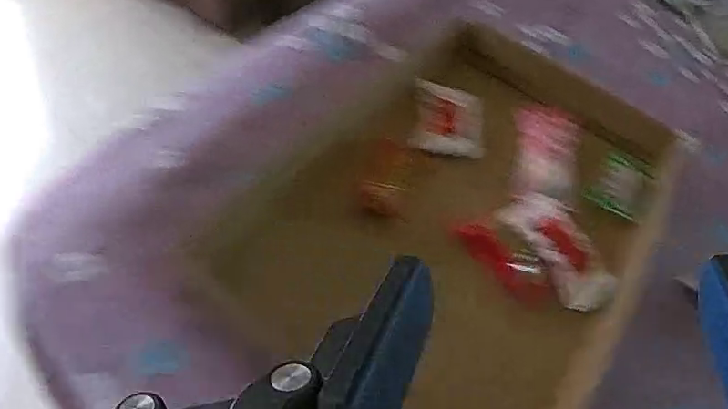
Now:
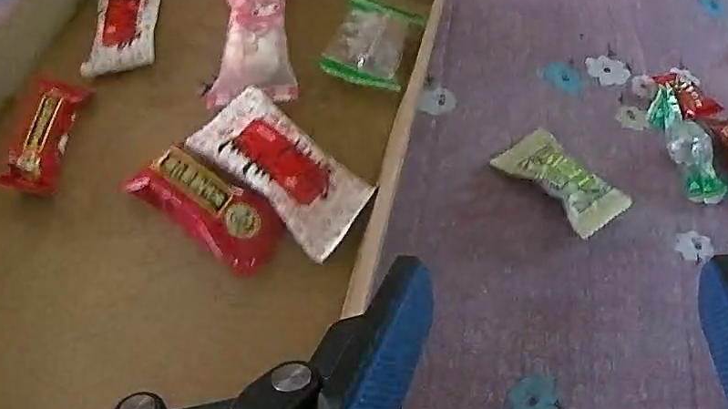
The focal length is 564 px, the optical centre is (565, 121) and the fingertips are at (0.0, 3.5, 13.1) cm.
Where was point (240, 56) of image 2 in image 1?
[536, 171]
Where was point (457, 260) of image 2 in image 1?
[655, 332]
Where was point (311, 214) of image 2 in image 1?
[578, 283]
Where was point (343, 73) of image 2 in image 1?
[597, 200]
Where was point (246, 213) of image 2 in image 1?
[534, 269]
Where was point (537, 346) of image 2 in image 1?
[689, 393]
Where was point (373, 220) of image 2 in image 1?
[616, 298]
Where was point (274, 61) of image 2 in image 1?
[565, 183]
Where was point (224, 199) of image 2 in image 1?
[520, 257]
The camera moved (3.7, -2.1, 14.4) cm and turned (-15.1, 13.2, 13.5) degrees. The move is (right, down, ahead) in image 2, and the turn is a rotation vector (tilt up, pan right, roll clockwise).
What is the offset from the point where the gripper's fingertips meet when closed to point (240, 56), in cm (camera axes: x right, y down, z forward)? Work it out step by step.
In image 1: (536, 171)
Lens distortion: too large to triangulate
Depth ≈ 21.6 cm
Right of the camera ≈ -14.2 cm
Down from the camera ≈ -2.9 cm
Offset = (right, down, depth) - fingertips = (-14.2, -2.9, 21.6) - (0.0, 3.5, 13.1) = (-14.2, -6.4, 8.5) cm
Would the fingertips close on that exact spot? no
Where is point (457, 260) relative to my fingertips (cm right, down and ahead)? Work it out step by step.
In image 1: (655, 332)
Lens distortion: too large to triangulate
Depth ≈ 21.7 cm
Right of the camera ≈ -4.3 cm
Down from the camera ≈ 5.5 cm
Offset = (right, down, depth) - fingertips = (-4.3, 5.5, 21.7) - (0.0, 3.5, 13.1) = (-4.3, 2.0, 8.6) cm
Would the fingertips close on that exact spot? no
